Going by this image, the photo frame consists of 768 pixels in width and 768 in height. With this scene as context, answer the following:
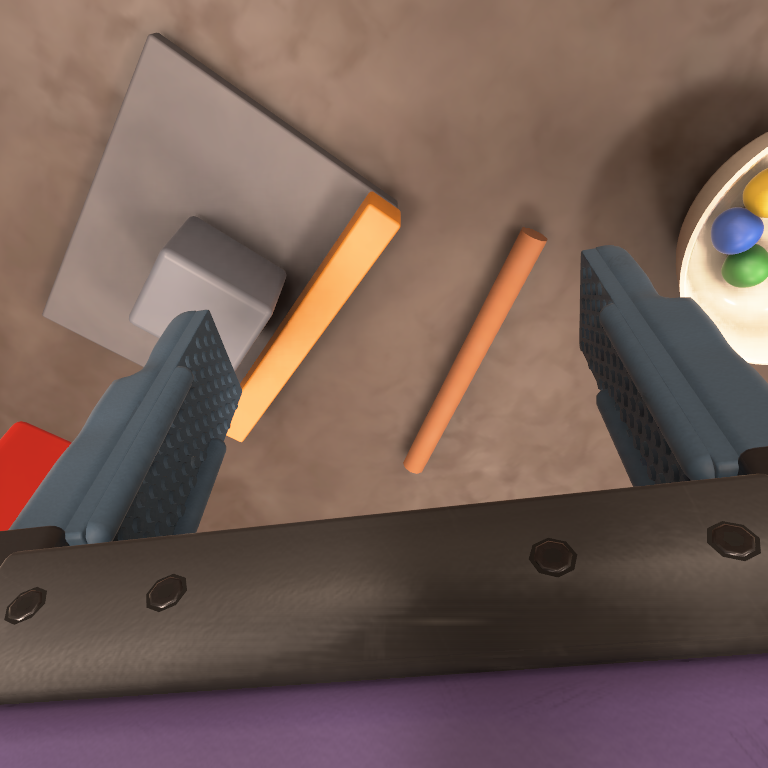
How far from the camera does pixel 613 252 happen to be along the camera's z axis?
0.435ft

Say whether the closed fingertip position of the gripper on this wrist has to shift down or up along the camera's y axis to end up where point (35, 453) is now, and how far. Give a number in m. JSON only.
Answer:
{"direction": "down", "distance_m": 0.037}

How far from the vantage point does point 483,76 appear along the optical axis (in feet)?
0.907

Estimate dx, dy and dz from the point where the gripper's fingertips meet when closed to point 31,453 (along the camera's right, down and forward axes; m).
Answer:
(-0.111, 0.037, 0.022)

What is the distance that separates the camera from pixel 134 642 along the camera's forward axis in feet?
0.199

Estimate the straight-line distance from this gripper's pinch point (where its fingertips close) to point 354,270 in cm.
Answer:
15.5

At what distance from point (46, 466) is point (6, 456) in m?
0.011

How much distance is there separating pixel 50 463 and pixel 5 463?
0.039ft

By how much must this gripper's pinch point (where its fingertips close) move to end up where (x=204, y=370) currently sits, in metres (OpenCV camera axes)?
(-0.048, 0.012, -0.011)

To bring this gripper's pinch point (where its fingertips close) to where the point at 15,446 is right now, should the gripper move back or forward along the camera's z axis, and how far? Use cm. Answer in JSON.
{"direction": "forward", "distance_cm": 2.1}

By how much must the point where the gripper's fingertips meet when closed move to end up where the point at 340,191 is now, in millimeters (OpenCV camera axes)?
(-26, -85, 146)

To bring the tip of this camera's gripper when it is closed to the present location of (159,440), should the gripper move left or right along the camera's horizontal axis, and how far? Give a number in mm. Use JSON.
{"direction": "left", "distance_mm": 47}

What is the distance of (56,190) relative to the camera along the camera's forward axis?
0.314 meters

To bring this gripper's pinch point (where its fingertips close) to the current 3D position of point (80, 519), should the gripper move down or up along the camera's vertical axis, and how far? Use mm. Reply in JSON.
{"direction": "down", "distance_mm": 37}

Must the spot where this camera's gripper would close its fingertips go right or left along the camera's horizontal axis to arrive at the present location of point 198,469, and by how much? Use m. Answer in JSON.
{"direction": "left", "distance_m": 0.046}

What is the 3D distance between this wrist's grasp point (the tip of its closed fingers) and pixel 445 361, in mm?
224

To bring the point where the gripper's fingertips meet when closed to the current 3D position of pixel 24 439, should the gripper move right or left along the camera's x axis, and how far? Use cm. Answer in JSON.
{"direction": "left", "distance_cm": 11.5}

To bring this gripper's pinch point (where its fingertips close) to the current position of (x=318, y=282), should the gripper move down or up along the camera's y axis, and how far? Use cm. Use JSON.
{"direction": "up", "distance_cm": 3.9}

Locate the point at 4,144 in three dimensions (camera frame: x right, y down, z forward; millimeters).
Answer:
(-200, -126, 301)

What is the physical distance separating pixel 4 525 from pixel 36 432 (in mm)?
34
